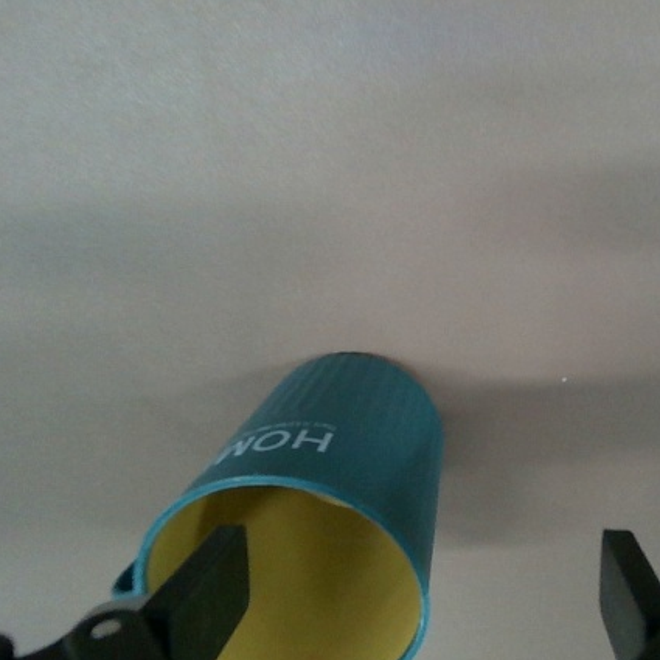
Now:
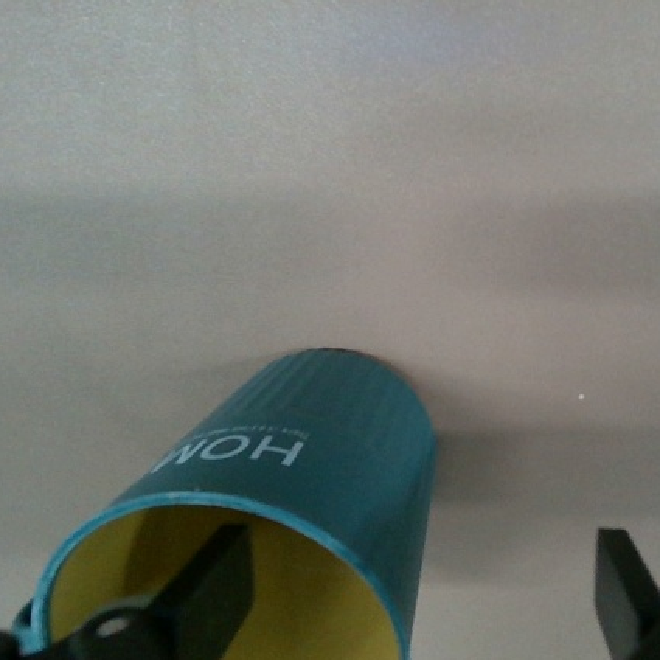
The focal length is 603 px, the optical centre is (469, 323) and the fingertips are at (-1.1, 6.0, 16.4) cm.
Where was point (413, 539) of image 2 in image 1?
[427, 507]
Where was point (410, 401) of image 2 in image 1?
[418, 393]
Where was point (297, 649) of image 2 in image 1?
[338, 604]
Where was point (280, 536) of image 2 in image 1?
[323, 508]
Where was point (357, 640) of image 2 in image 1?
[388, 589]
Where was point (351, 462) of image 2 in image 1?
[373, 446]
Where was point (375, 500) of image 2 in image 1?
[394, 476]
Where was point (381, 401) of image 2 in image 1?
[393, 395]
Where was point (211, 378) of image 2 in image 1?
[246, 384]
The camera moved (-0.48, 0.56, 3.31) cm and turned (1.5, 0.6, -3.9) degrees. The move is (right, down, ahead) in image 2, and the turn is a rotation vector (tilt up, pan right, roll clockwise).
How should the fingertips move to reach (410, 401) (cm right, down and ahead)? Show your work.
In image 1: (418, 393)
Lens distortion: small
Without the rotation = (418, 393) rotated by (-1.5, -0.6, 3.9) degrees = (406, 405)
Parallax in x = 406 - 410 = -4 px, too small to triangulate
Depth by eye: about 20.8 cm
Right of the camera = (x - centre x) * depth / focal length = (410 - 469) * 20.8 / 603 = -2.0 cm
Down from the camera = (y - centre y) * depth / focal length = (401 - 323) * 20.8 / 603 = 2.7 cm
Offset = (right, down, depth) - fingertips = (-2.0, 2.7, 20.8) - (-1.1, 6.0, 16.4) = (-0.9, -3.3, 4.4) cm
Between the fingers? no
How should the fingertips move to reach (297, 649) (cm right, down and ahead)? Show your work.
In image 1: (338, 604)
Lens distortion: small
Without the rotation = (338, 604) rotated by (-1.5, -0.6, 3.9) degrees = (310, 614)
Parallax in y = 614 - 649 = -35 px
Pixels from centre = 614 - 323 = 291 px
Depth = (focal length * move down - pixels from centre * move ahead) / parallax = (603 * 0.56 - 291 * 3.31) / (-35) = (337.68 - 963.21) / (-35) = -625.53 / (-35) = 17.9 cm
Right of the camera: about -5.2 cm
Down from the camera: about 9.8 cm
Offset = (right, down, depth) - fingertips = (-5.2, 9.8, 17.9) - (-1.1, 6.0, 16.4) = (-4.1, 3.8, 1.5) cm
Between the fingers? no
